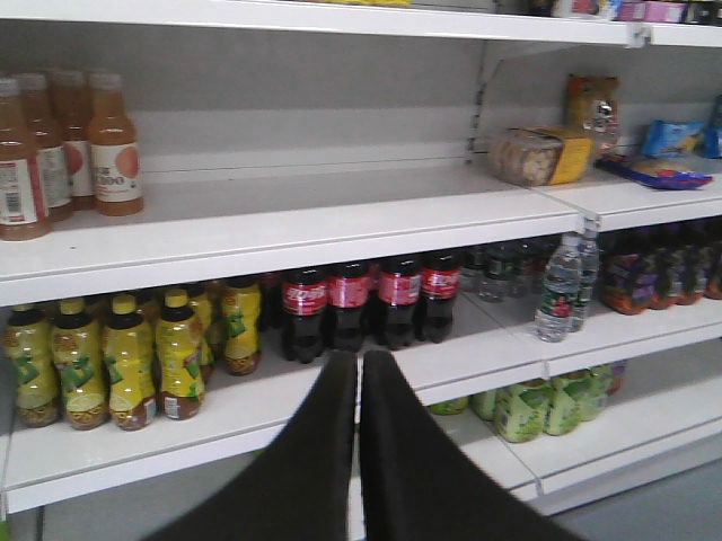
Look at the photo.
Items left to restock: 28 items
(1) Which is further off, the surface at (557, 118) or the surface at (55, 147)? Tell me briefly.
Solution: It would be the surface at (557, 118).
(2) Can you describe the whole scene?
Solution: White shelves hold rows of bottles, including yellow ones, dark ones with red labels and clear ones, with amber-orange bottles on the shelf above at the left. Bagged snacks sit on the upper right, and green-patterned items are on a lower shelf. A dark vertical shape rises from the bottom of the view, and much of the shelf space is empty.
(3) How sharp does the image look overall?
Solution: Somewhat soft and slightly blurry
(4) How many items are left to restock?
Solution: 28 items
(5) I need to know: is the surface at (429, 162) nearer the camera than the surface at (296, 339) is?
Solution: No.
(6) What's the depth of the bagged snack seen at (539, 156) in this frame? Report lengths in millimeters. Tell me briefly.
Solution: Approximately 1037 millimetres.
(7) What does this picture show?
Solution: It shows white store-style shelves stocked with bottled drinks and packaged snacks, with a dark object in the foreground.
